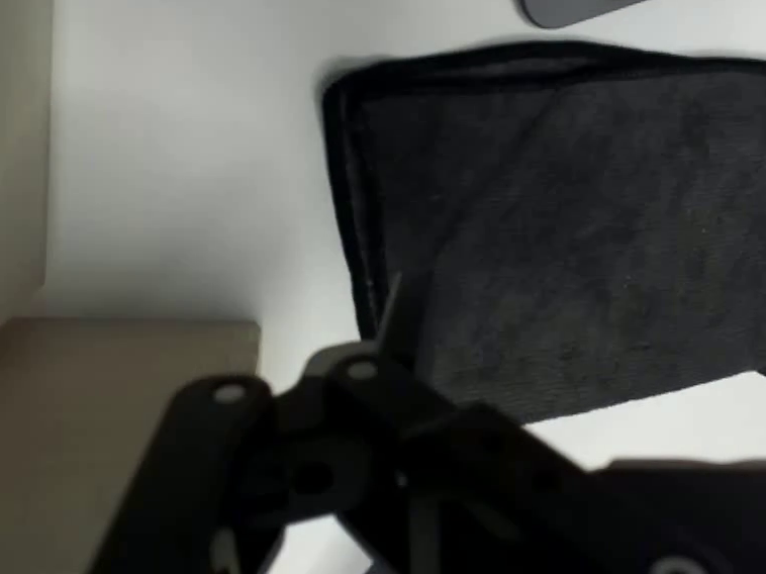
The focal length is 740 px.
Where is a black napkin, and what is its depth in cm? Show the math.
Position in the image: (633, 198)
Edges: (674, 55), (706, 381)
Size in the image = √((706 - 674)² + (381 - 55)²) = 328 px
Actual size ≈ 14.0 cm
Depth = focal length · actual size / size in the image = 740 · 14.0 / 328 = 31.6 cm
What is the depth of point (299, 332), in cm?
29.1
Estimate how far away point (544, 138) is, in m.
0.291
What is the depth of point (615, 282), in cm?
30.7
